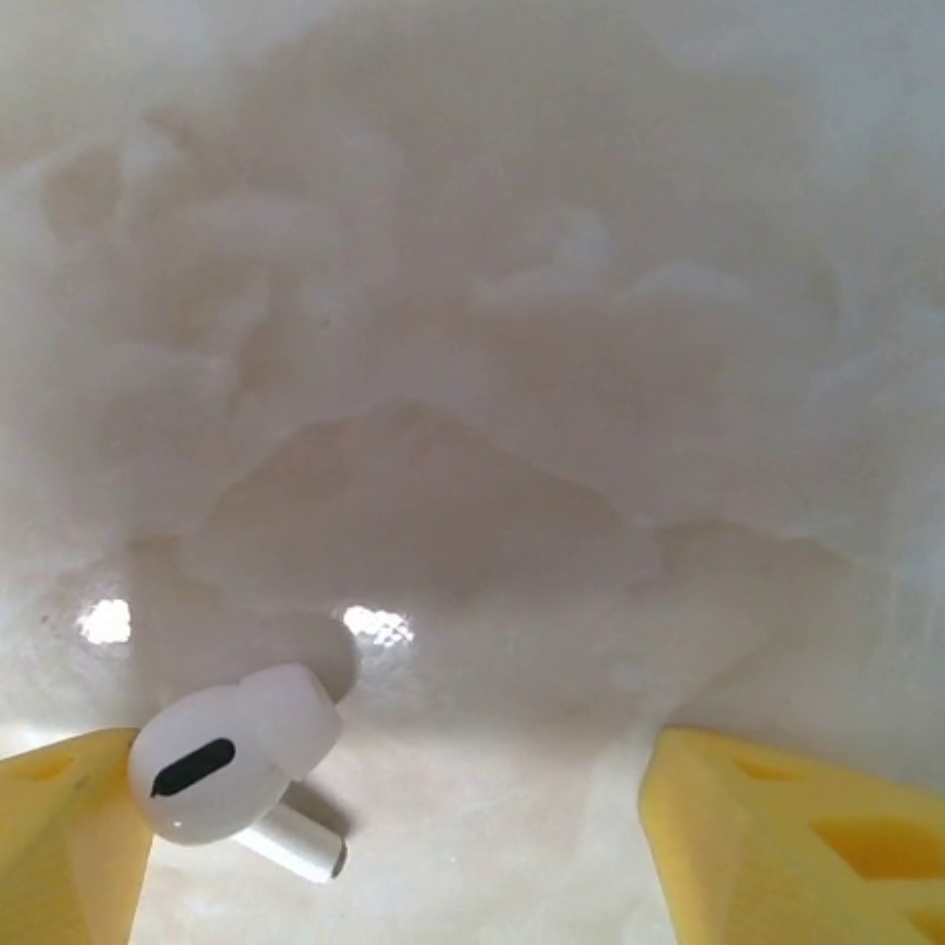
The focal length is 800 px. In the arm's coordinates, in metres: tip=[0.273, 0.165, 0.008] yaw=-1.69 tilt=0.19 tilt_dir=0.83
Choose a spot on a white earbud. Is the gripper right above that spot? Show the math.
White earbud: pixel (216, 761)
Spot straight below the gripper: (406, 758)
Error right in the image ~ -0.019 m
Error up in the image ~ 0.006 m
Image right, in the arm's axes = (cos(yaw), sin(yaw)) = (cos(-1.69), sin(-1.69)) = (-0.119, -0.993)
Image up, in the arm's axes = (-sin(yaw), cos(yaw)) = (0.993, -0.119)
Move = error right * image right + error up * image up = -0.019 * (-0.119, -0.993) + 0.006 * (0.993, -0.119) = (0.008, 0.018) m
Goal = tip + move = (0.273, 0.165) + (0.008, 0.018) = (0.281, 0.183) m
Distance to move = sqrt(0.008**2 + 0.018**2) = 0.01970 m
Lined up (within 0.02 m)? 0.01970 < 0.02, so yes
